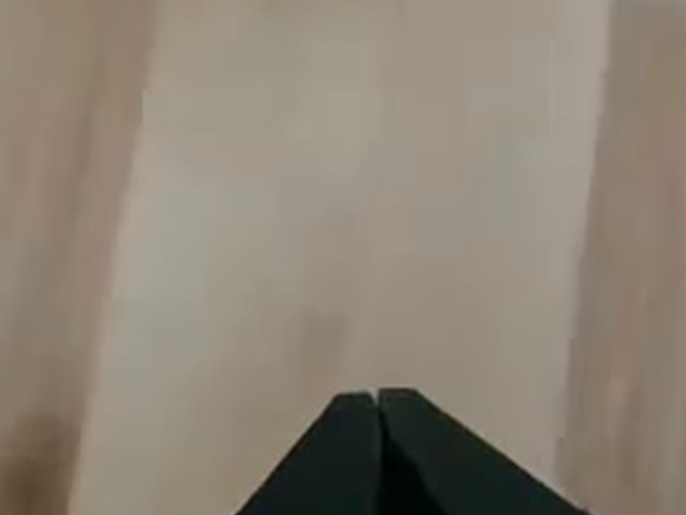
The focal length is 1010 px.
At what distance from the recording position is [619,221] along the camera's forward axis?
0.20 meters

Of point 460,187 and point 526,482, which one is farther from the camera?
point 460,187

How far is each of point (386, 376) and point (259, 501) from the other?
0.365ft

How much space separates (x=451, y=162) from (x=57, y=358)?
8.2 cm

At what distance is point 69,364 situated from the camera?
0.17 meters

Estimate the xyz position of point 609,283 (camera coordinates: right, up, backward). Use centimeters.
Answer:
(5.2, -0.5, -20.1)

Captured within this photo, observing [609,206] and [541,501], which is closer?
[541,501]

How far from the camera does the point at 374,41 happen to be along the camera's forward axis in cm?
19.5

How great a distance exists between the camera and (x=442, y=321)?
0.19 m

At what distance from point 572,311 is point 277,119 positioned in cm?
6.8

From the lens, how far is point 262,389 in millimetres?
182

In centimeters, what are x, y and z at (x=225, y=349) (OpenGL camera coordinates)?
(-2.2, -1.7, -18.1)

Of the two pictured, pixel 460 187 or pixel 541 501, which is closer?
pixel 541 501

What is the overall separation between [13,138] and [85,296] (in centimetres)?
3.1

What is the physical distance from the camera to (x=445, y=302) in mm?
192

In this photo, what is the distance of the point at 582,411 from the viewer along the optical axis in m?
0.20

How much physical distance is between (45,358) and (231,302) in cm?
3.4

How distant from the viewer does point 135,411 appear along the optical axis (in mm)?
175

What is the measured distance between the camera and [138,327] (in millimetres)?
177

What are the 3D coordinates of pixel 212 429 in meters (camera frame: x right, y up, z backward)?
(-0.024, -0.031, -0.178)

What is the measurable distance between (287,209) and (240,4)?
0.04 meters
